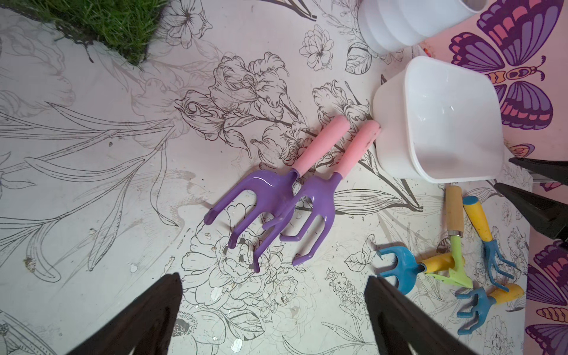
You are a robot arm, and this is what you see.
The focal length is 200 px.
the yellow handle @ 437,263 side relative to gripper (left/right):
right
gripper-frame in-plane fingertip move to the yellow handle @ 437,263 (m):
right: 0.267, down: 0.181
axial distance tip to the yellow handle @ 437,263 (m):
0.166
